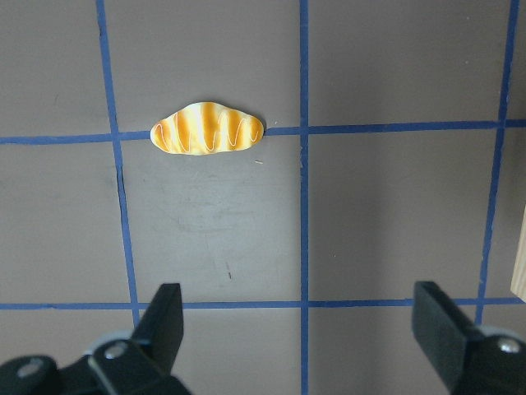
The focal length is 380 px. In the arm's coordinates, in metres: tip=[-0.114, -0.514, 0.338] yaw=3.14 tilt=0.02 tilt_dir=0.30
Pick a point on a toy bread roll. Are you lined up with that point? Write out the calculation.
Toy bread roll: at (207, 129)
Where the gripper would land: (288, 170)
Gap right in the image ~ -0.095 m
Gap up in the image ~ 0.055 m
Image right, in the arm's axes = (cos(yaw), sin(yaw)) = (cos(3.14), sin(3.14)) = (-1.000, 0.002)
Image up, in the arm's axes = (-sin(yaw), cos(yaw)) = (-0.002, -1.000)
Move = gap right * image right + gap up * image up = -0.095 * (-1.000, 0.002) + 0.055 * (-0.002, -1.000) = (0.095, -0.055) m
Goal = tip + move = (-0.114, -0.514) + (0.095, -0.055) = (-0.019, -0.569) m
Distance to move = sqrt(0.095**2 + (-0.055)**2) = 0.110 m
Lined up (within 0.02 m)? 0.110 >= 0.02, so no
